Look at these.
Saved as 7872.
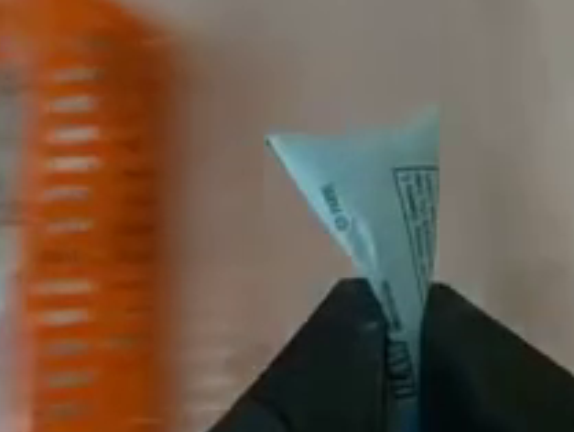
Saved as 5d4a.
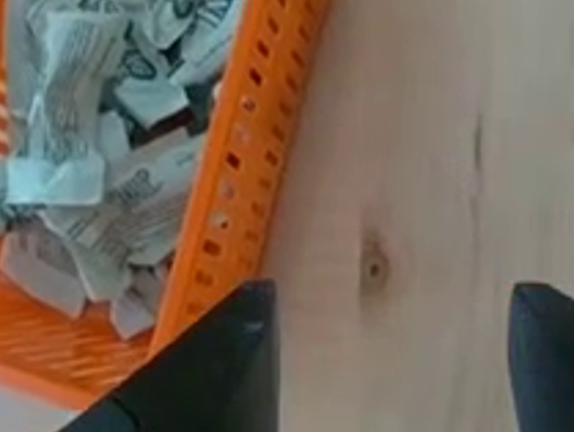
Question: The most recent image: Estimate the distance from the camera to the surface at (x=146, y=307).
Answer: 246 millimetres.

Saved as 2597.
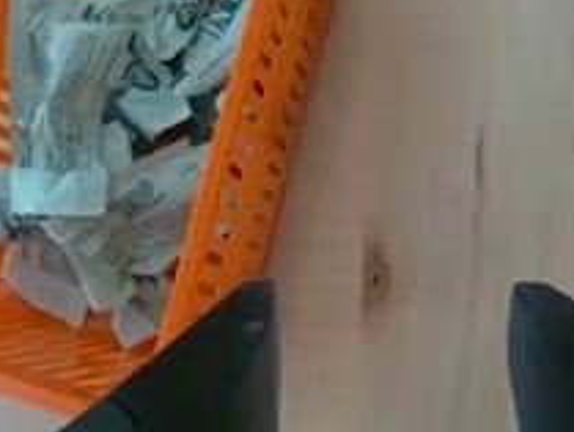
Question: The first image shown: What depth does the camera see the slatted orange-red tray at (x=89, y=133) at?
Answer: Around 213 millimetres.

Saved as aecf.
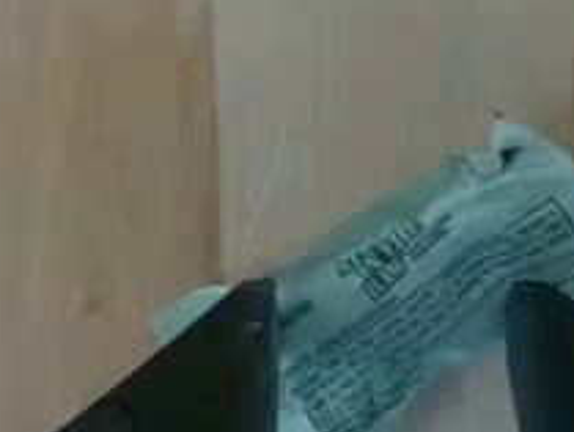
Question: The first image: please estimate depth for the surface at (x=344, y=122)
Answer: Depth: 211 millimetres.

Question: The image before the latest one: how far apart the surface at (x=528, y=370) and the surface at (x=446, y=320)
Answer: Roughly 126 millimetres in a straight line.

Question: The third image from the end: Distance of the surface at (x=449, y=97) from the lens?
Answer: It's 233 millimetres away.

